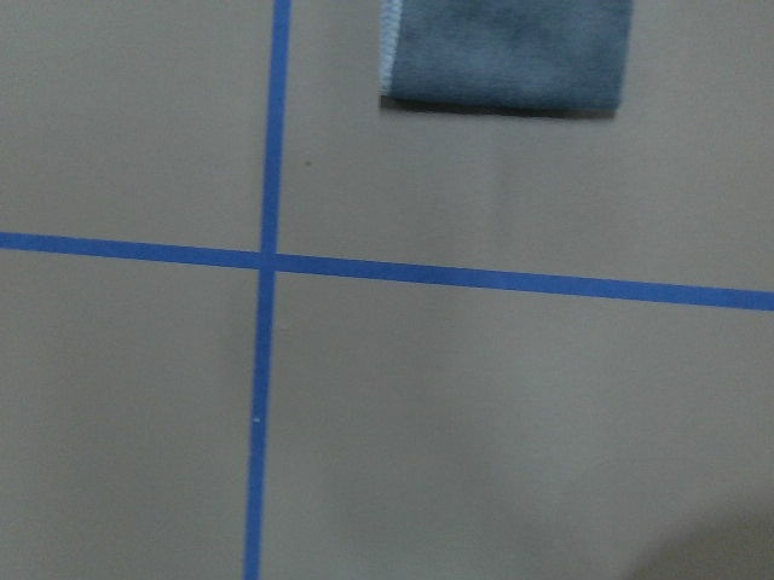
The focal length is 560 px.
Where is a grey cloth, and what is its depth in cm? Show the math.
Pixel: (490, 53)
Edge pixels: (382, 54), (625, 54)
Size in the image = 625 - 382 = 243 px
Actual size ~ 12.3 cm
Depth = focal length * actual size / size in the image = 560 * 12.3 / 243 = 28.3 cm
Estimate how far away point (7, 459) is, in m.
0.348
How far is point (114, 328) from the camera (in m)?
0.334
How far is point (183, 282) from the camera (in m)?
0.327
